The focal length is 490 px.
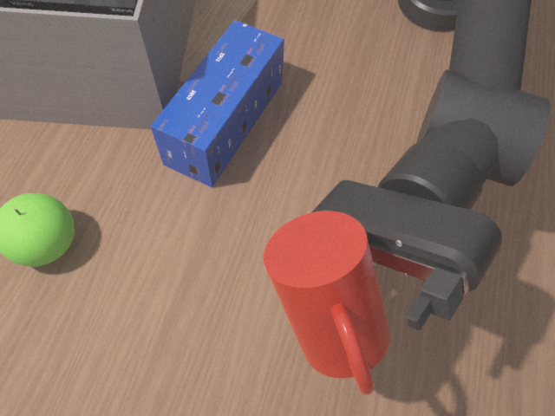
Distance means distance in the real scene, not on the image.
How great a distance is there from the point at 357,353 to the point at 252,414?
21.1 cm

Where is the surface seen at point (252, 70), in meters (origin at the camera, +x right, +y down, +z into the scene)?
(-0.028, -0.155, 0.557)

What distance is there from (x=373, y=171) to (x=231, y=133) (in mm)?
174

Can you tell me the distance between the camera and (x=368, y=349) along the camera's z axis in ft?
1.141

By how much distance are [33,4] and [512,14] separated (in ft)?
1.877

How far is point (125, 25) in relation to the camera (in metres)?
0.465

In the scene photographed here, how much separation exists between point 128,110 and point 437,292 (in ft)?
1.367

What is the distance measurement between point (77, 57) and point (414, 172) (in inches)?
14.18

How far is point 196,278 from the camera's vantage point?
0.521m

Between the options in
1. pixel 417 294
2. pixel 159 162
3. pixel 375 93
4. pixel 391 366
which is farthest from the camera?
pixel 375 93

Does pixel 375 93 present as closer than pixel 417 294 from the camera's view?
No

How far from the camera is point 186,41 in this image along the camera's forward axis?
0.671 m

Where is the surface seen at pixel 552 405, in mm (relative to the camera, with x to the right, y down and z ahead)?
(263, 189, 471)

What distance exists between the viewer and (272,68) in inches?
23.21

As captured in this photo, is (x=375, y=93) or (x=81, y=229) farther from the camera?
(x=375, y=93)

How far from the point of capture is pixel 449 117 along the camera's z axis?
0.422m

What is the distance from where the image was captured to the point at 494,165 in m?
0.427

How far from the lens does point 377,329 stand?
13.66 inches

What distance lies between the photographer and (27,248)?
0.473 m

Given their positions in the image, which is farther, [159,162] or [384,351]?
[159,162]

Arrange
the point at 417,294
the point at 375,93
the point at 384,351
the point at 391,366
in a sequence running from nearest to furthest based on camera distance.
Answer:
the point at 384,351 → the point at 391,366 → the point at 417,294 → the point at 375,93

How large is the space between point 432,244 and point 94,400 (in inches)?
13.48

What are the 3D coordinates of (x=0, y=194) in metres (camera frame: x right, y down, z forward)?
(-0.316, -0.015, 0.562)
